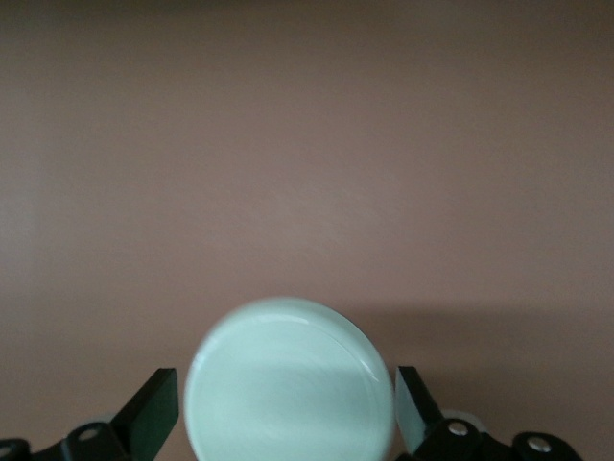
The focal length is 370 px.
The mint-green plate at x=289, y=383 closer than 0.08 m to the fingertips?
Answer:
No.
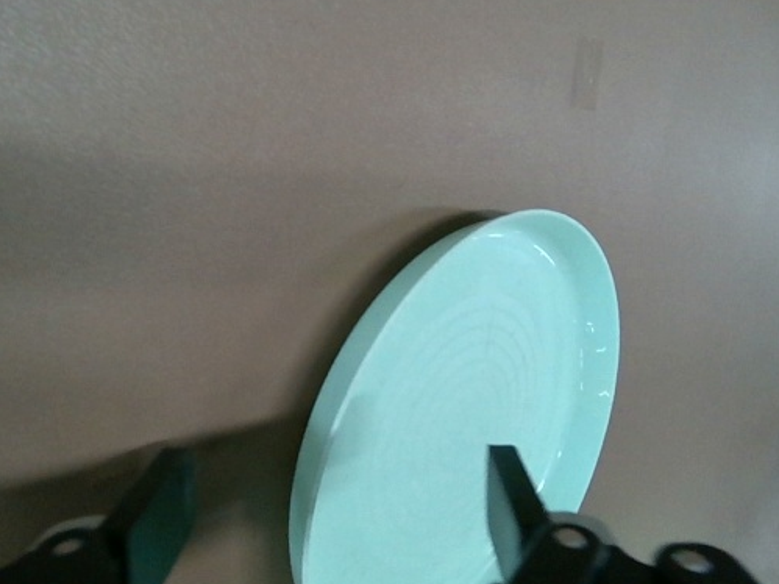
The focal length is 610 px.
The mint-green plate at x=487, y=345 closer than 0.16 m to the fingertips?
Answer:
Yes.
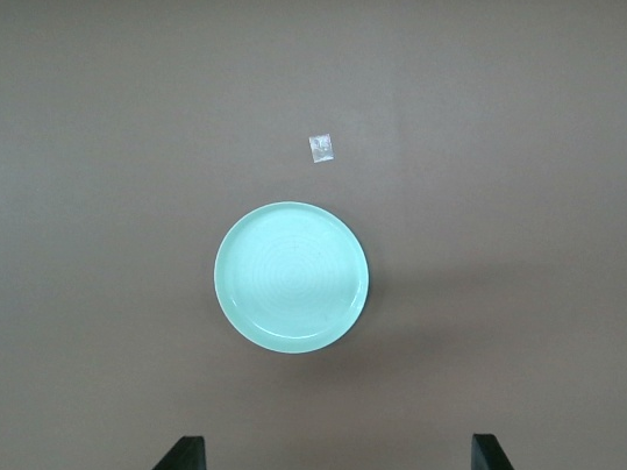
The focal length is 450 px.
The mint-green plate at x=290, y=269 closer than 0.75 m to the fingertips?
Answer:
Yes.
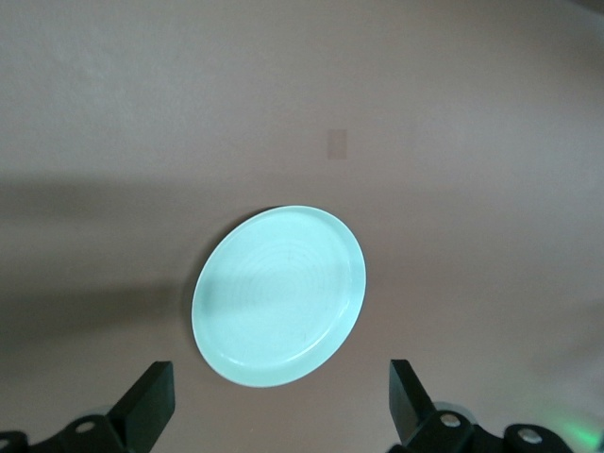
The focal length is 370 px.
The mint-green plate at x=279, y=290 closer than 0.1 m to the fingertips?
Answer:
No.
